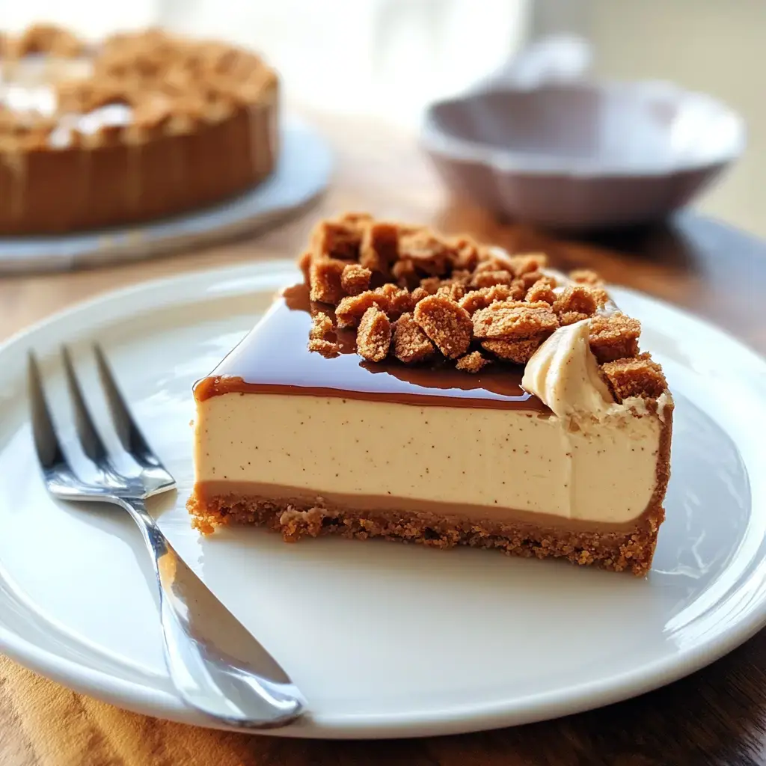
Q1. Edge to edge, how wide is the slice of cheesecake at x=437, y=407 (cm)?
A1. ~7.6 centimetres.

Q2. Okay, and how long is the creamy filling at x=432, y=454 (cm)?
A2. ~11.5 centimetres.

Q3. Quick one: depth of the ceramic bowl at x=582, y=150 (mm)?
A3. ~562 millimetres.

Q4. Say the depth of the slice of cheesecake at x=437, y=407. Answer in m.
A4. ~0.344 metres.

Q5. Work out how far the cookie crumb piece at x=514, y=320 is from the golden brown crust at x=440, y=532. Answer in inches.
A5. ~2.2 inches.

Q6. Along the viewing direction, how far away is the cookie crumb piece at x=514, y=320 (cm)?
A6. ~34.7 centimetres.

